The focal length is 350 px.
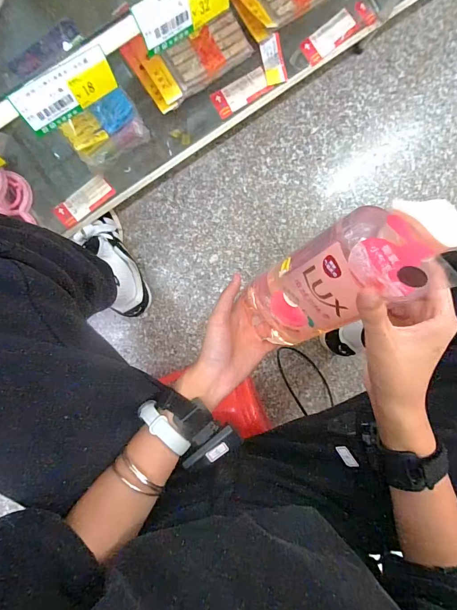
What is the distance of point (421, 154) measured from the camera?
0.723 metres

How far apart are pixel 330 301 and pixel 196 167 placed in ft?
1.660

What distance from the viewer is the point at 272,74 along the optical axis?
592 mm

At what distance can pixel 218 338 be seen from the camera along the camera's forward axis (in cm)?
37.7

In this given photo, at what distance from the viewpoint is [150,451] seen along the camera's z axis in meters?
0.350

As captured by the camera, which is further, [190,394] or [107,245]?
[107,245]

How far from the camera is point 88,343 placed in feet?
1.209

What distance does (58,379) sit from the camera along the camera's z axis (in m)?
0.346

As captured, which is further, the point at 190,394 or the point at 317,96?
the point at 317,96

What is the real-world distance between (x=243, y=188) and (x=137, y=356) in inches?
16.06

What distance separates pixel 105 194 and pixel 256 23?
1.207ft

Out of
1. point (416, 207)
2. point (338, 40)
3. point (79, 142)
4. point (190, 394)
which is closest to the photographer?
point (416, 207)

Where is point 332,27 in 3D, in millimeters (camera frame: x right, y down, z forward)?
(173, -463, 587)

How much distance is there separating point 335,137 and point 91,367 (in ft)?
2.097

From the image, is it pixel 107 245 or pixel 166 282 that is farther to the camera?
pixel 166 282

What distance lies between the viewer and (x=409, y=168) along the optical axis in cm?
72.4

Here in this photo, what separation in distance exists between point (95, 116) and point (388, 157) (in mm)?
564

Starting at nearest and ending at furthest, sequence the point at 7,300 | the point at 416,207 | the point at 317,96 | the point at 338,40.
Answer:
the point at 416,207, the point at 7,300, the point at 338,40, the point at 317,96

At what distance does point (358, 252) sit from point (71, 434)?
0.313 m

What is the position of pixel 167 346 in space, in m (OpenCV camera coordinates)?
(-0.127, 0.086, 0.724)

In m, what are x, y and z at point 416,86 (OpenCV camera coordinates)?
(0.377, -0.438, 0.708)

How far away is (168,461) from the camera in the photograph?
1.179 feet

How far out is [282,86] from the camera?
0.599 m
